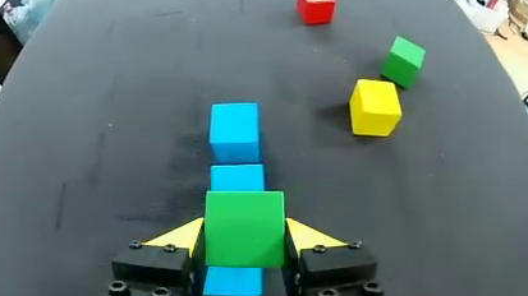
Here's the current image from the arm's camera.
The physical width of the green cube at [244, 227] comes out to 0.032 meters.
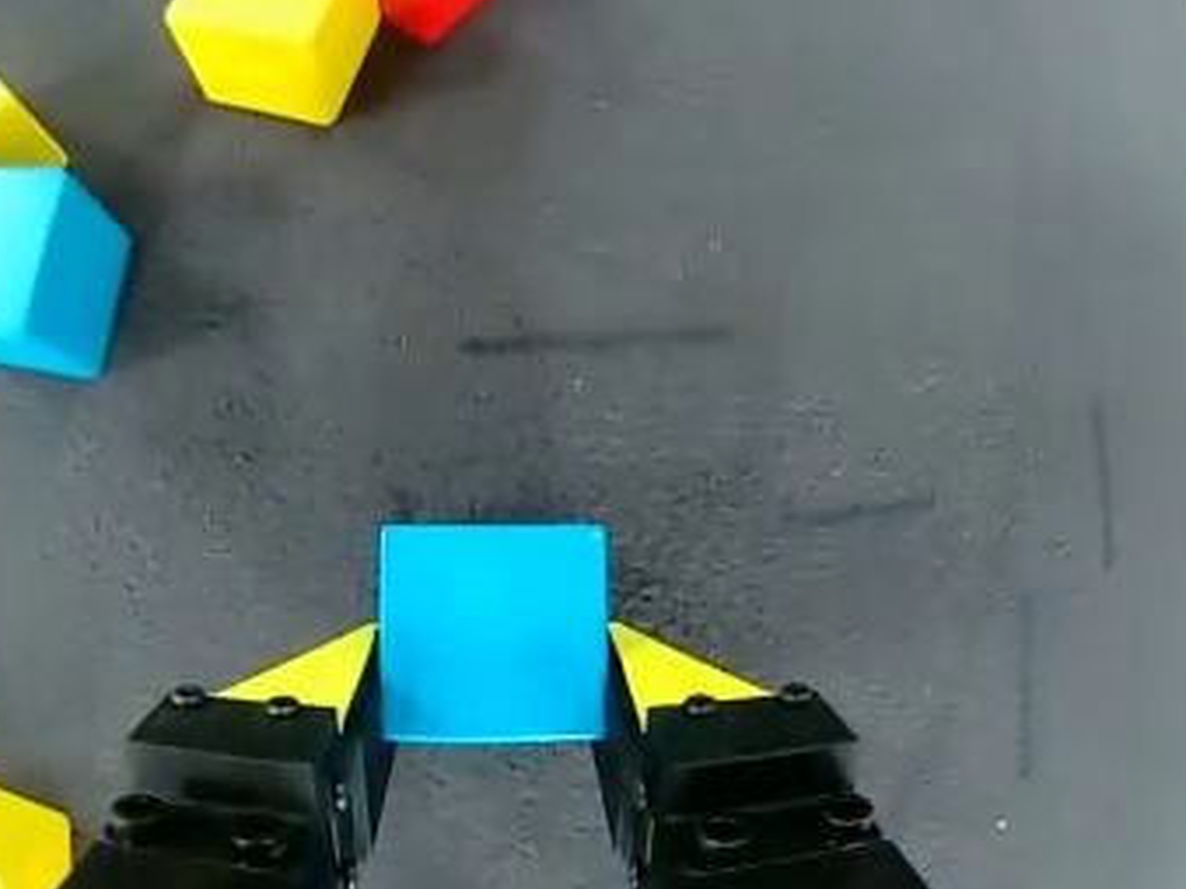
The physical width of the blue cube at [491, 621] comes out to 0.030 meters.
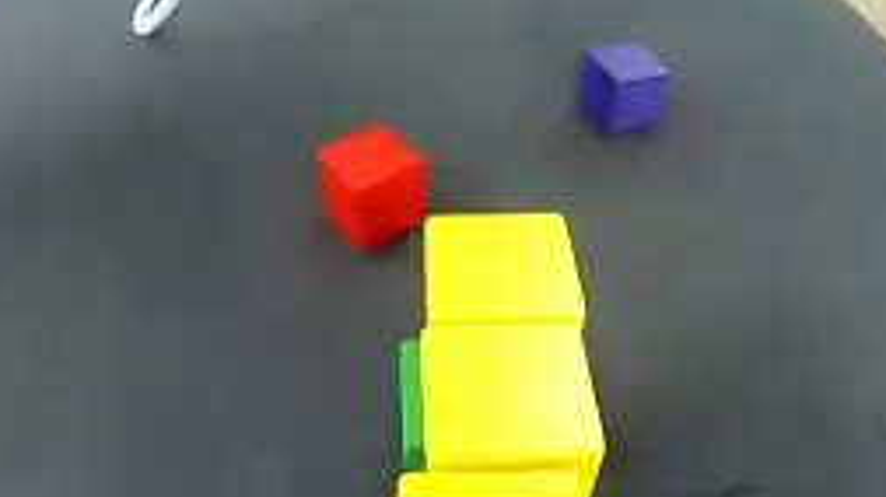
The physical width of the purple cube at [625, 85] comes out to 0.041 meters.
